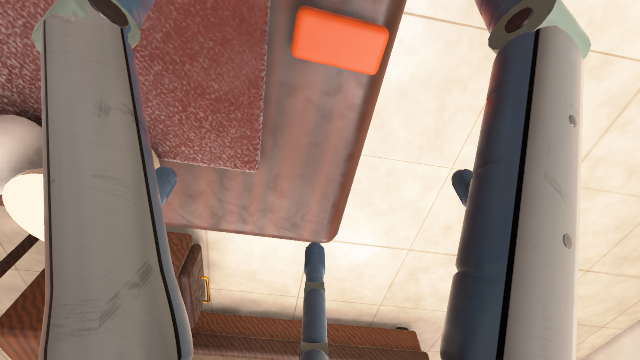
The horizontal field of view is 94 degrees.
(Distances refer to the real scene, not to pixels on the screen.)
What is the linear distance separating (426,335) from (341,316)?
2.466 ft

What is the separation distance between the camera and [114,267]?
0.039 meters

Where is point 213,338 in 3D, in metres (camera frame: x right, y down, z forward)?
(-0.680, 1.011, 1.923)

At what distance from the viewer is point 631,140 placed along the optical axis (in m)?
1.382

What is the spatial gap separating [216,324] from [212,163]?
1.982 m

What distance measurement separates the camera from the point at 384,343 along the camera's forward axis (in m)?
2.130

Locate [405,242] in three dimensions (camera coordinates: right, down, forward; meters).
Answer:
(0.505, 0.369, 1.780)

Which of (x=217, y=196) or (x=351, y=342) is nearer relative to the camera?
(x=217, y=196)

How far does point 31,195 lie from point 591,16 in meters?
1.604

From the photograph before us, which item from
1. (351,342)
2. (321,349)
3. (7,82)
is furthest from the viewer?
(351,342)

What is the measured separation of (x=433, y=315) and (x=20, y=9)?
2550 millimetres

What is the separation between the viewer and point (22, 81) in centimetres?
34.7

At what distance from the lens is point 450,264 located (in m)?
1.900

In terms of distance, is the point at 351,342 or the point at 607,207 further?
the point at 351,342

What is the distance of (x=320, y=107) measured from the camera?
0.390 metres

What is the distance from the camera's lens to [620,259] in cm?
187.5

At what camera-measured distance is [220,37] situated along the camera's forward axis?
1.051ft

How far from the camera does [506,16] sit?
6.7cm

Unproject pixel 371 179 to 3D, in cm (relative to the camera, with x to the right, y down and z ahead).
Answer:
(25.8, -0.2, 150.9)

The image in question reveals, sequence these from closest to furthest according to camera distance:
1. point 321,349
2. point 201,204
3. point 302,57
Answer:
point 321,349, point 302,57, point 201,204

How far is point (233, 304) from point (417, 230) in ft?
4.567

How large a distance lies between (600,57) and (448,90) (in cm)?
57.2

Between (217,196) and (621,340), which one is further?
(621,340)
